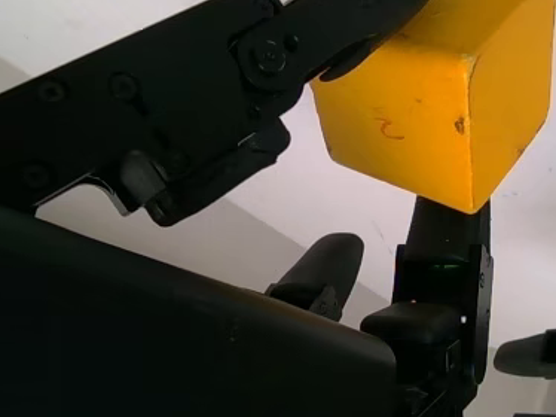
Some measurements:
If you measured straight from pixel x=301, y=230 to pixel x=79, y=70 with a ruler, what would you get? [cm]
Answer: 67.8 cm
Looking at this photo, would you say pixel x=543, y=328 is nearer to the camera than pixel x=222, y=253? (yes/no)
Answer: Yes
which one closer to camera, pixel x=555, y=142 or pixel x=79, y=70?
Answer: Pixel x=79, y=70
